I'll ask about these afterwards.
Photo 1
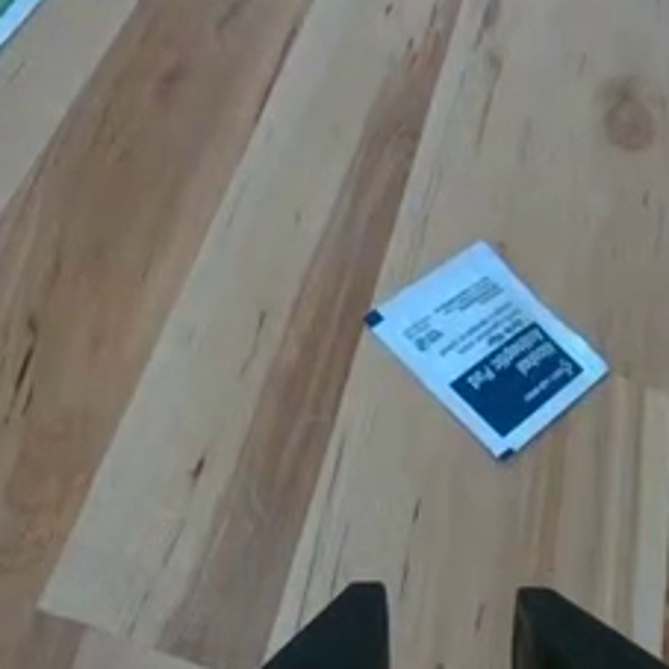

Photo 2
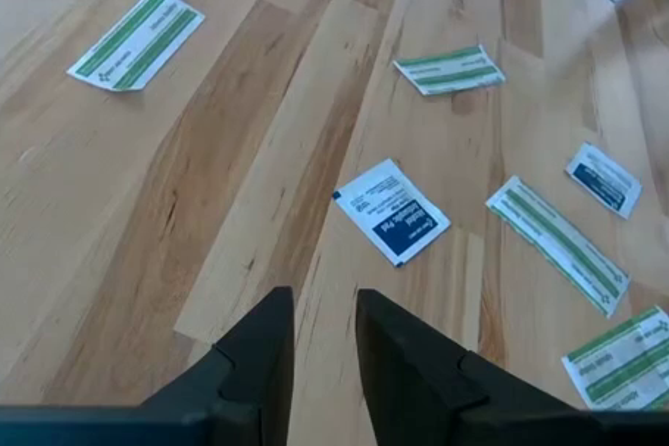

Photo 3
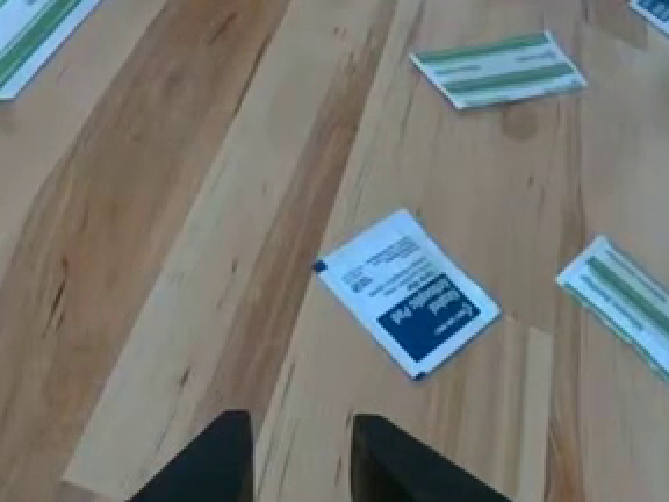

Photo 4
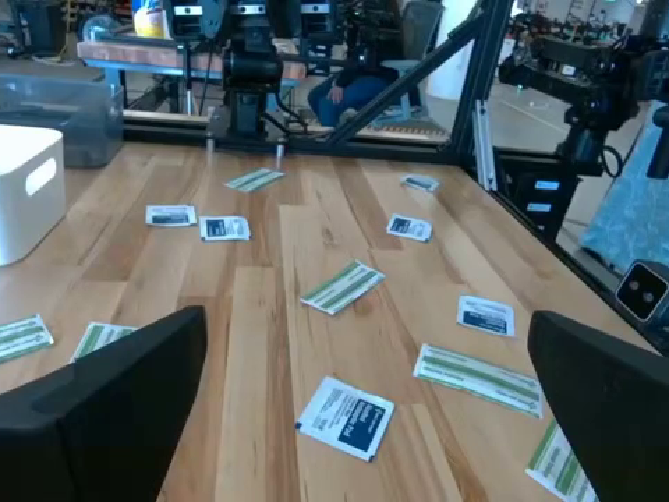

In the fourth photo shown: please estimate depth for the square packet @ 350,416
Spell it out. twenty-eight centimetres
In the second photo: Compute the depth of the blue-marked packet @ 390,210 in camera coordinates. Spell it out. twenty-five centimetres
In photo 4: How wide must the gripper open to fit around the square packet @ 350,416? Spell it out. five centimetres
